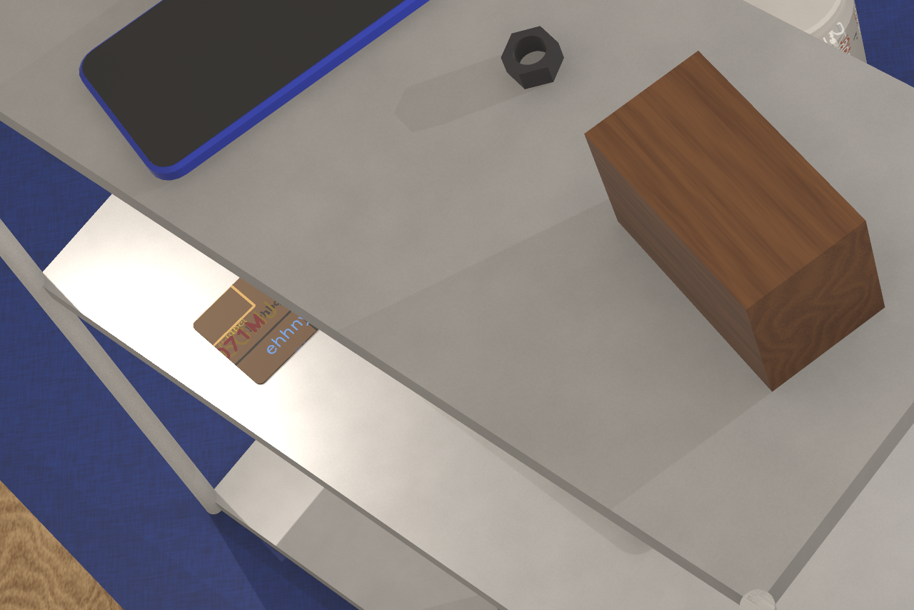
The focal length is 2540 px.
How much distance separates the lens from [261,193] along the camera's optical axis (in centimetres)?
95.4

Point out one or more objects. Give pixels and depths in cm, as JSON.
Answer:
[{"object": "nut", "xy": [529, 45], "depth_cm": 95.1}]

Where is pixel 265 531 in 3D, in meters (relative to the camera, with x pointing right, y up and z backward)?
(-0.113, -0.134, -1.500)

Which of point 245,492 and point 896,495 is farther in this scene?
point 245,492

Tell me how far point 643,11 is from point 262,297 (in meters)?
0.363

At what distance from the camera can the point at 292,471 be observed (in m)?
1.515

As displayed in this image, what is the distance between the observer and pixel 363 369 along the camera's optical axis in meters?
1.221

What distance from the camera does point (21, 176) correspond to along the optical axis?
1.691 m

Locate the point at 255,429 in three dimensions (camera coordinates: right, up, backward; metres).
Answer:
(-0.097, -0.060, -1.220)

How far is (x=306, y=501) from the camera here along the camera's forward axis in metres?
1.503

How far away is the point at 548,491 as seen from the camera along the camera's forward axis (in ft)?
3.823

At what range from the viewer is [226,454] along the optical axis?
1.547 meters

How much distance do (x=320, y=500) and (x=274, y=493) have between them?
30mm

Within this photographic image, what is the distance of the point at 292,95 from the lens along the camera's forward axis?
3.179 feet

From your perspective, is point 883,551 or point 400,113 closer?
point 400,113

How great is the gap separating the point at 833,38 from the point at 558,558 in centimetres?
41.7

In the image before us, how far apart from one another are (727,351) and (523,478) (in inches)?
12.28

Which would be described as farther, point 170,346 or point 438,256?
point 170,346
